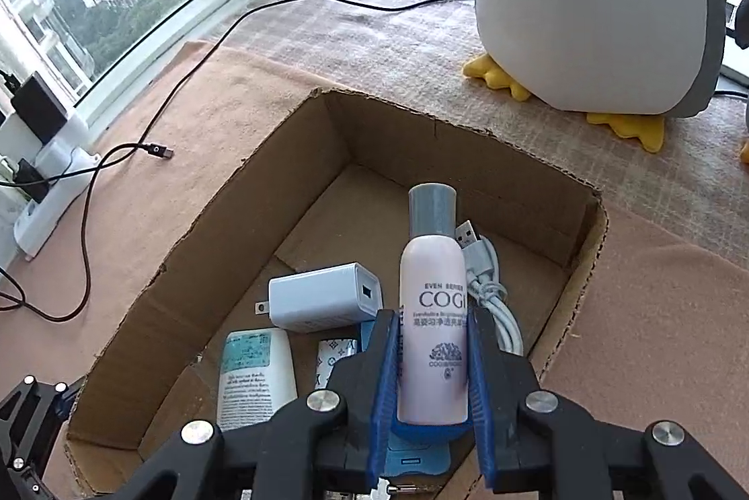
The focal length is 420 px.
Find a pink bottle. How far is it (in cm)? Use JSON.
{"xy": [431, 265], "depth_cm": 11.7}
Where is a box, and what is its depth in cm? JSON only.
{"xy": [319, 195], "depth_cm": 25.1}
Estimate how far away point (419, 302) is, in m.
0.114
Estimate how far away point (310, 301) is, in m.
0.179
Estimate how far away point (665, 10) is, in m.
0.180
